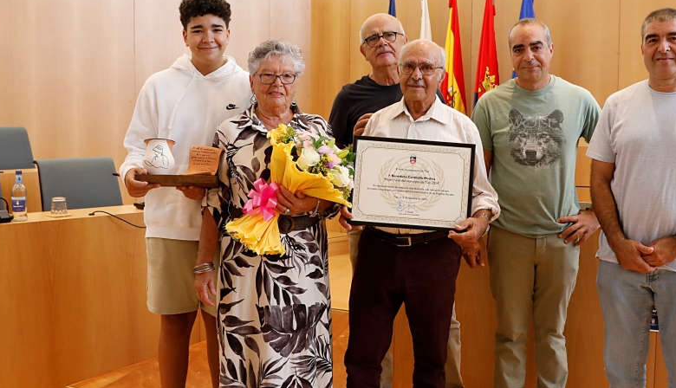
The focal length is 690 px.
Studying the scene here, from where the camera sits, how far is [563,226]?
98.4 inches

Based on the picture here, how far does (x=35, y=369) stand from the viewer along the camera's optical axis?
330 cm

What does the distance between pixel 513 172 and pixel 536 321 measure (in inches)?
23.2

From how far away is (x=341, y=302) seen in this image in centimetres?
447

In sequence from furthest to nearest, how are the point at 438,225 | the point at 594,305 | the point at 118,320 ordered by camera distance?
the point at 118,320
the point at 594,305
the point at 438,225

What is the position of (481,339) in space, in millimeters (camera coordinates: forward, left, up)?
(2965, -623, -632)

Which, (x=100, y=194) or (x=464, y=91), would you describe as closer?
(x=100, y=194)

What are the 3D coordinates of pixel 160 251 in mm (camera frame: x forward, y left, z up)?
(2601, 647, -210)

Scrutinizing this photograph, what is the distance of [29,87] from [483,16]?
3.95 m

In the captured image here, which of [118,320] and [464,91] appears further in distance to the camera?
[464,91]

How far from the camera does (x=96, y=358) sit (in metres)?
3.50

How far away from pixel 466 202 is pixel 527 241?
0.40m

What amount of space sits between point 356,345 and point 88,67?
15.3 ft

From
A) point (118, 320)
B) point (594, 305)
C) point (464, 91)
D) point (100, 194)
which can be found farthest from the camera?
point (464, 91)

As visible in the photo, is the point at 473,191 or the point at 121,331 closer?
the point at 473,191

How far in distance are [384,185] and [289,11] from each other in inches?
197

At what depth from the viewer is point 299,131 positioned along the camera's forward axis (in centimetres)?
223

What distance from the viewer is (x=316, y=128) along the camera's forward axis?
2.31 m

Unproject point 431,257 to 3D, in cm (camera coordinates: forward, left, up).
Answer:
(233, -32, -22)

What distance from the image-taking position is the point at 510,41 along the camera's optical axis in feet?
8.34

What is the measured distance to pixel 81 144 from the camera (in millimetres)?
6247

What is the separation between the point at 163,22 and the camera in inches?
253

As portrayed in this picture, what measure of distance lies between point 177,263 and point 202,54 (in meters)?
0.77
